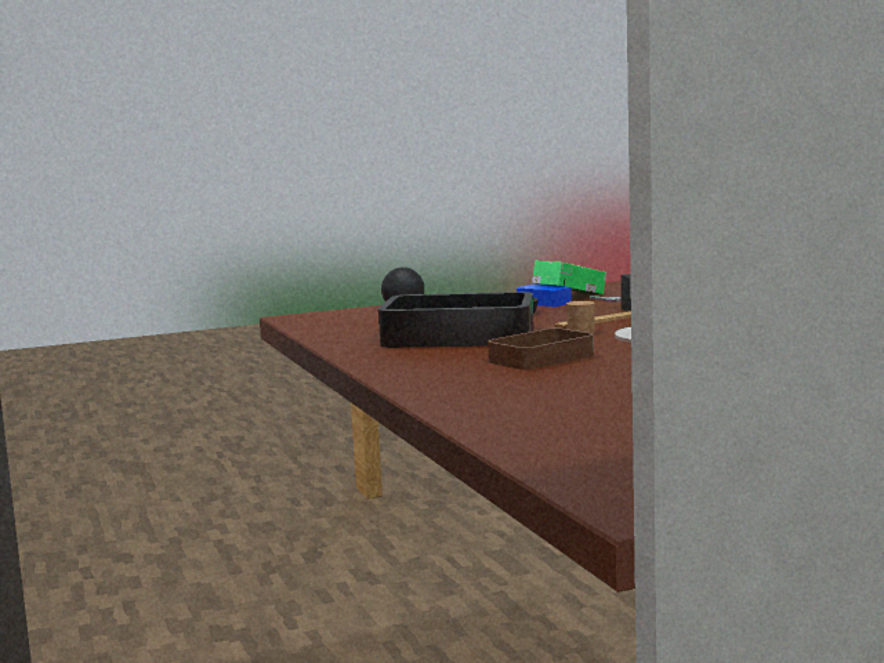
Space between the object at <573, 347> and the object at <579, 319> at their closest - 7.7 cm
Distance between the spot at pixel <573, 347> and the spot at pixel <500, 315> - 11.4 cm
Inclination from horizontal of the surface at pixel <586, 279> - 90 degrees
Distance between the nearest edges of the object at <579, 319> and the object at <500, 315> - 3.9 cm
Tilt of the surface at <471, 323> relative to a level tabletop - 90 degrees
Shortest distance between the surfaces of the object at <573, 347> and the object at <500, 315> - 3.7 cm
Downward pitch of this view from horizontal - 10 degrees
